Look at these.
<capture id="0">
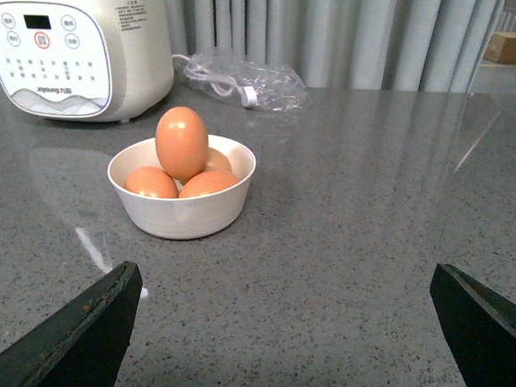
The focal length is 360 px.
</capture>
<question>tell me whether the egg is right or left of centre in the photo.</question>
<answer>Left.</answer>
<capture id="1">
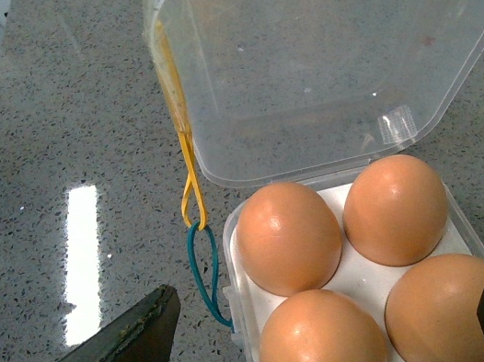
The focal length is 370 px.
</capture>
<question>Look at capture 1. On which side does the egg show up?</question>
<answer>Right.</answer>
